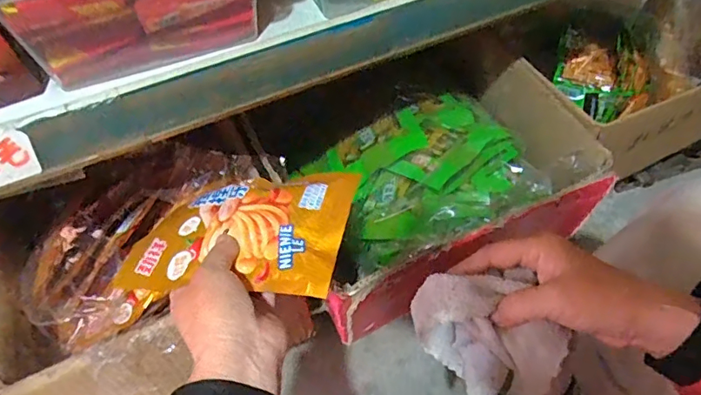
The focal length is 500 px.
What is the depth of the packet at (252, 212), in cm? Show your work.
Endpoints: (113, 285), (360, 176)
True size ≈ 20.8 cm
Apparent size = √((360 - 113)² + (285 - 176)²) = 270 px
Depth = focal length · true size / apparent size = 500 · 20.8 / 270 = 38.5 cm
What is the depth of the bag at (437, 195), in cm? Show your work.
Endpoints: (342, 246), (523, 152)
True size ≈ 23.3 cm
Apparent size = √((523 - 342)² + (246 - 152)²) = 204 px
Depth = focal length · true size / apparent size = 500 · 23.3 / 204 = 57.1 cm
